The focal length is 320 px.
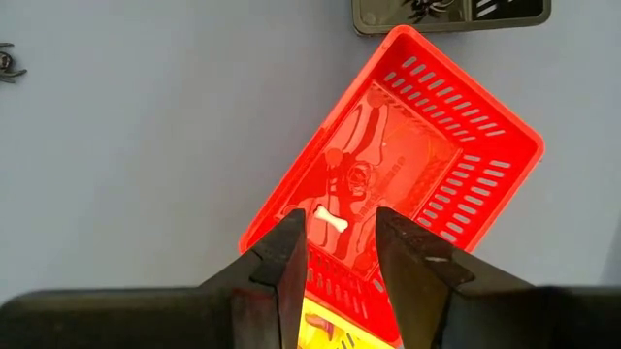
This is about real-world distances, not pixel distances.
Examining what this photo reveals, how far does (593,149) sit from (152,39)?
0.34 metres

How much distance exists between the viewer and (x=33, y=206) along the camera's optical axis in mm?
210

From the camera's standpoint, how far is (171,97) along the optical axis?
212mm

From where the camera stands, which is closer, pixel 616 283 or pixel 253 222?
pixel 253 222

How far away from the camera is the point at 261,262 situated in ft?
0.22

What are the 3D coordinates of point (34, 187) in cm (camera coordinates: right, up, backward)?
(-18.5, -0.9, -20.9)

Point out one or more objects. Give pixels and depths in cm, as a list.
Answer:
- red basket (408,154): 22.9 cm
- white bone (333,222): 22.5 cm

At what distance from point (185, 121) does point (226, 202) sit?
6.2 cm

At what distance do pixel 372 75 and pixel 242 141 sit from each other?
0.10 meters

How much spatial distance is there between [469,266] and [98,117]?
23.3cm

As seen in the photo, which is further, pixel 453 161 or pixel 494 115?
pixel 453 161

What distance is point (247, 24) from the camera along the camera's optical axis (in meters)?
0.21

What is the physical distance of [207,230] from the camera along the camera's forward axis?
0.730ft

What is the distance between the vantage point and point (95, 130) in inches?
8.25

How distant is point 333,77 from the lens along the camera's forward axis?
22.1 centimetres

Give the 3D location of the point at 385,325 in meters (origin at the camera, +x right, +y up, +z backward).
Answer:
(0.047, -0.093, -0.193)

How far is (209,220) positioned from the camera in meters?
0.22

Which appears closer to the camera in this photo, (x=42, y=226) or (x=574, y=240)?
(x=42, y=226)
